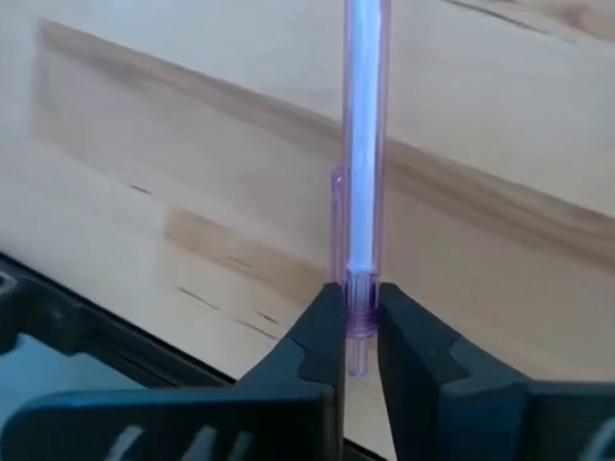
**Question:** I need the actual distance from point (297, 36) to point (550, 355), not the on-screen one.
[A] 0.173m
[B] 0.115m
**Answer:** B

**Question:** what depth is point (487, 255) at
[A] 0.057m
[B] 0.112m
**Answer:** B

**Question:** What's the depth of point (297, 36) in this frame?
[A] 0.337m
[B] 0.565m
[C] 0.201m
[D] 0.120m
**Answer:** D

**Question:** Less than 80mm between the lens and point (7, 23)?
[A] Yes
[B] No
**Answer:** B

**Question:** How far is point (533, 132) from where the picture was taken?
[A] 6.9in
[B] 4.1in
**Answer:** B

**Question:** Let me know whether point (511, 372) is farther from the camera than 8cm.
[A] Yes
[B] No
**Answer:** B

